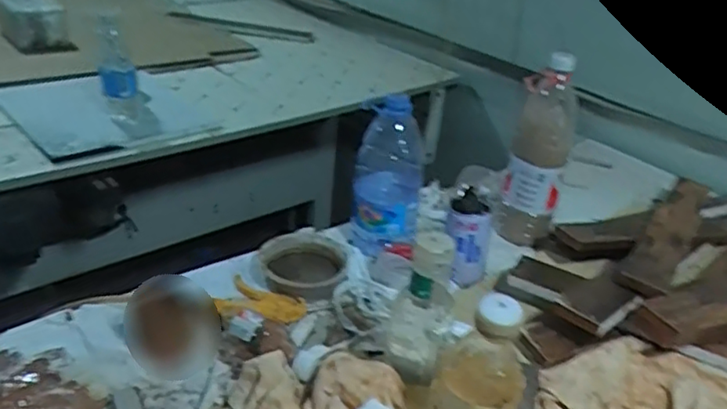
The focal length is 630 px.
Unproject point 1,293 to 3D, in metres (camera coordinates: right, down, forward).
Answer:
(-0.931, 0.229, 1.615)

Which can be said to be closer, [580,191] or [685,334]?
[685,334]

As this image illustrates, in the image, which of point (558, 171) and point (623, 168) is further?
point (623, 168)

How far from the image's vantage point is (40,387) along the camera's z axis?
2.369 feet

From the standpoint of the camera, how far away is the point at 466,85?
168.2 centimetres

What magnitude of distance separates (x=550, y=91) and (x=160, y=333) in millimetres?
645

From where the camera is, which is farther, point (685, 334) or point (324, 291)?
point (324, 291)

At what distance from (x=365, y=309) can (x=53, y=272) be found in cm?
114.5

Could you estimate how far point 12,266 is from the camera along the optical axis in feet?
4.553

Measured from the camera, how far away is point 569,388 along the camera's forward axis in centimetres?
74.3

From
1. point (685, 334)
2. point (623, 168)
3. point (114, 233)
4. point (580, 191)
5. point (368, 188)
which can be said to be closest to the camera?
point (685, 334)

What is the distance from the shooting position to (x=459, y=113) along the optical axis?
173.4cm

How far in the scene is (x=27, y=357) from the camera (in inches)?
29.86

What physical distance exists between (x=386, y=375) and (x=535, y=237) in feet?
1.611

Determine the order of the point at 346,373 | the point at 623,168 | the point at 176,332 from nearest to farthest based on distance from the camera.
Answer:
the point at 346,373
the point at 176,332
the point at 623,168

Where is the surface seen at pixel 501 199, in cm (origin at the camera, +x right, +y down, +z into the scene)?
(23.5, -0.9, 106.5)

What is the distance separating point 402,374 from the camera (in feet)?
2.263

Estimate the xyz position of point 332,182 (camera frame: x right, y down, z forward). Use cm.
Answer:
(-10.6, -7.4, 215.4)

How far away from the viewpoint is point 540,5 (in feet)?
4.898

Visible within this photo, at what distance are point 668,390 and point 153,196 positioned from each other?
4.276 ft

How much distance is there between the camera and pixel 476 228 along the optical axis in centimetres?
89.2

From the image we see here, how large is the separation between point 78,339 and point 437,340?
0.459m

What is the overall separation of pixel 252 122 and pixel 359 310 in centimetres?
60.2
